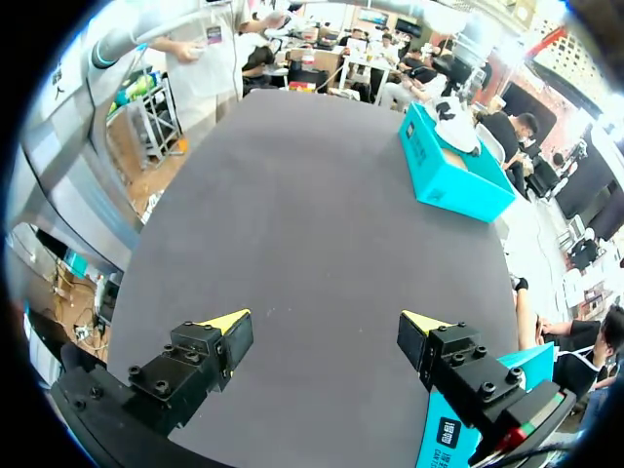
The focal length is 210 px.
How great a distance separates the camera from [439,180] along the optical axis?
1.351 feet

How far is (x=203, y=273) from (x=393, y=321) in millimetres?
350

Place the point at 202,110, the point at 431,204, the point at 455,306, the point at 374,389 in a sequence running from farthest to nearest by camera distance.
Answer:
the point at 202,110, the point at 431,204, the point at 455,306, the point at 374,389

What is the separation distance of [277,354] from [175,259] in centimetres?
25.9

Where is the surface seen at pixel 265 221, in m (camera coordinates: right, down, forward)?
(-0.119, -0.036, 0.391)

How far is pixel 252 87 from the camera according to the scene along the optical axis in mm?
1228

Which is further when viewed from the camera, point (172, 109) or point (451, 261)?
point (172, 109)

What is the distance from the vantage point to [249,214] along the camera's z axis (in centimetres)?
39.4

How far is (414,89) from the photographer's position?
5.369 ft

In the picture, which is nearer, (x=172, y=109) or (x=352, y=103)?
(x=352, y=103)

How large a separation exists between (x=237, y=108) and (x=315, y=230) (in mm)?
624

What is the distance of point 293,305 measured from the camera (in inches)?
12.64

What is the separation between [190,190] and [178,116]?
0.69 metres

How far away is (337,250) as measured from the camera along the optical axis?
38.4 centimetres

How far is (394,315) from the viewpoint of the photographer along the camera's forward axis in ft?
1.10

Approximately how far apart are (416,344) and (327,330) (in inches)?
9.69

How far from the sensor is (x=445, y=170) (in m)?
0.38

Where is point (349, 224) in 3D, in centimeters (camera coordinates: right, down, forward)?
(4.8, -3.1, 41.7)

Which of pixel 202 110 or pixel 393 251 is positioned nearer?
pixel 393 251

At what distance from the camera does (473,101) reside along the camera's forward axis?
3.09 m

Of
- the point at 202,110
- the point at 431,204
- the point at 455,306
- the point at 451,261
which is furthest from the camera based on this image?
the point at 202,110

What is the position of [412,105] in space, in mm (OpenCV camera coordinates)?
(290, -447, 533)

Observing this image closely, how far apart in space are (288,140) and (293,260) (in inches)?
14.53
